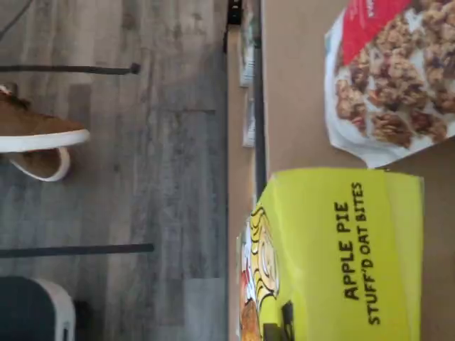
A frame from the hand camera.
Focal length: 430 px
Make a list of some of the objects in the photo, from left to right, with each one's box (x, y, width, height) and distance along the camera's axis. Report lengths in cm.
brown shoe: [0, 87, 90, 66]; 87.2 cm
brown shoe: [5, 148, 65, 34]; 99.0 cm
granola bag: [325, 0, 130, 168]; 24.5 cm

